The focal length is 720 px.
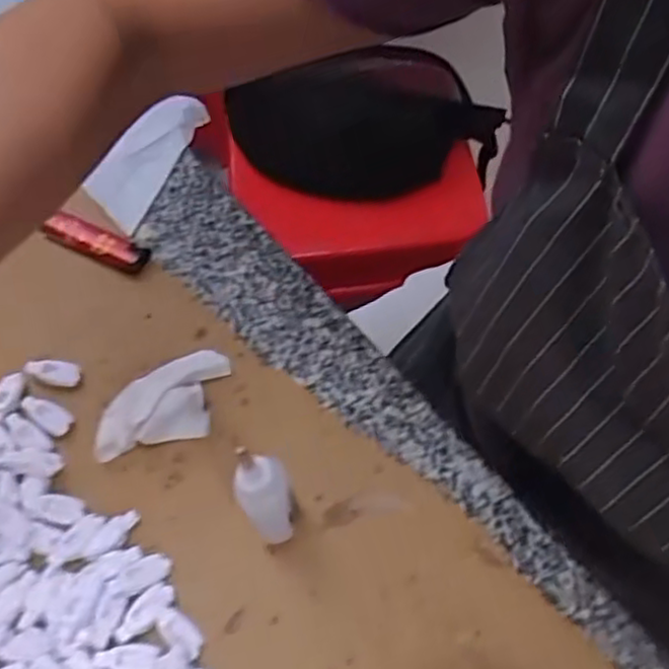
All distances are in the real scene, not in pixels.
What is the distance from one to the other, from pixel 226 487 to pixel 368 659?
0.339 feet

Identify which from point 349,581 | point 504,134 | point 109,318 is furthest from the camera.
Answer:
point 504,134

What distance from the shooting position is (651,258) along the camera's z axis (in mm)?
221

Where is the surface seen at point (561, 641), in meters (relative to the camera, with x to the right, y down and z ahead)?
(0.100, 0.133, 0.333)

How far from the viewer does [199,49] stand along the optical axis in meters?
0.294

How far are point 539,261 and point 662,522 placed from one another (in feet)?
0.351

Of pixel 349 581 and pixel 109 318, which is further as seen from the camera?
pixel 109 318

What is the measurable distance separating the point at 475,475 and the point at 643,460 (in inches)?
4.23

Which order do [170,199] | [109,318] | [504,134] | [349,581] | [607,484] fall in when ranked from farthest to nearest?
[504,134] > [170,199] > [109,318] > [349,581] > [607,484]

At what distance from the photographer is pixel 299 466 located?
0.375m

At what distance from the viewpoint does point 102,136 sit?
31.2 cm

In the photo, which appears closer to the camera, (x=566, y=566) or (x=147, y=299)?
(x=566, y=566)

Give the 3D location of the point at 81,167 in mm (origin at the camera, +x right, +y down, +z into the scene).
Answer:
(-112, -74, 313)

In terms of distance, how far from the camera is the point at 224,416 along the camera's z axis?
391 mm

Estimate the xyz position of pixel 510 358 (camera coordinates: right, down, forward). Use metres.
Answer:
(0.074, 0.009, 0.305)

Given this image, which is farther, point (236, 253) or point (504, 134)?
point (504, 134)

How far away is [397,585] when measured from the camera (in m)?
0.346

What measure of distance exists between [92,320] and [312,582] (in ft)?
0.640

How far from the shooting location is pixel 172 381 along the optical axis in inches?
15.02

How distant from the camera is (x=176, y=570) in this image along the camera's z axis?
1.166ft

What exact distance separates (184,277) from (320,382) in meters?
0.111

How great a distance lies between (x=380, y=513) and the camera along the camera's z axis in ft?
1.193

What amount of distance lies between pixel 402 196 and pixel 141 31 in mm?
524
